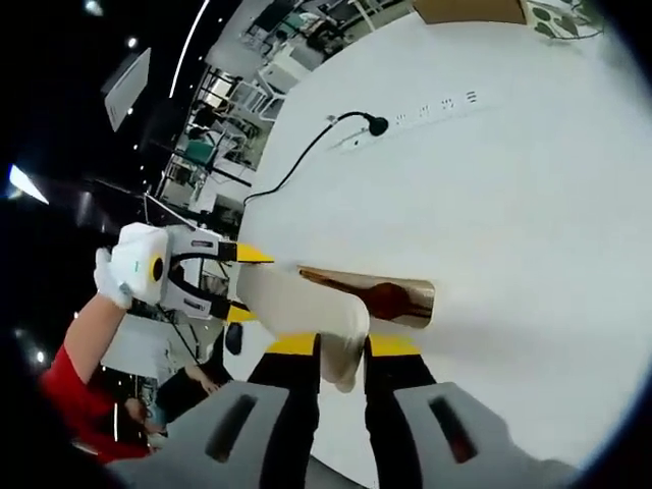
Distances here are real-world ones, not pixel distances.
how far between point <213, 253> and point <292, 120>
That's roughly 58.6 centimetres.
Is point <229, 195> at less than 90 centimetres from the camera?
no
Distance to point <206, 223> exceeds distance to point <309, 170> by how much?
20.9 centimetres.
